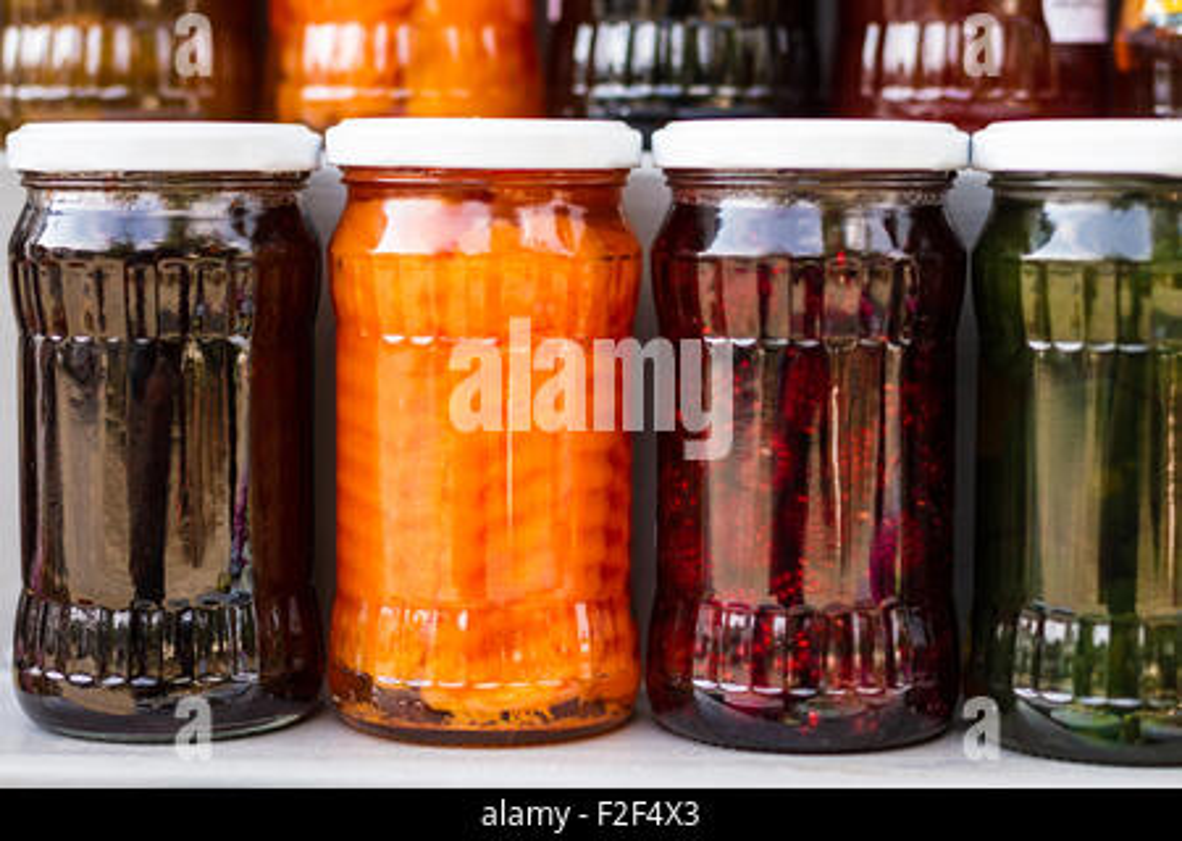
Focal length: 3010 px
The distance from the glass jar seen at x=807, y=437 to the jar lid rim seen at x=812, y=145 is 6cm.
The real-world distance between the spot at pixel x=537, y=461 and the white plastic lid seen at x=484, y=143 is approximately 7cm.
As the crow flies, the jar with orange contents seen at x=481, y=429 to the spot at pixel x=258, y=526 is 6cm.
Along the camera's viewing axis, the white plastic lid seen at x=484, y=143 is 65cm out.
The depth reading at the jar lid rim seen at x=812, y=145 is 65cm.
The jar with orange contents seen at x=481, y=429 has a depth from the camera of 66cm.
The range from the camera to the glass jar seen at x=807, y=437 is 66cm.
